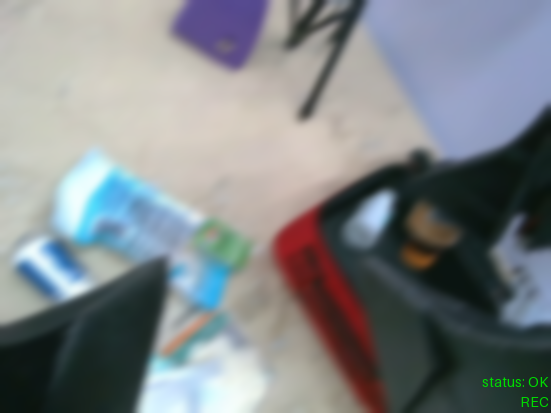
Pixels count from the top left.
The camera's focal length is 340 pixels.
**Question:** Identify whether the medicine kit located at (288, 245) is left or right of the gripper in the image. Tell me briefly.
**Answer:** right

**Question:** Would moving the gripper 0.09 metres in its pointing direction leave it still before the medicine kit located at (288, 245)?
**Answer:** Yes.

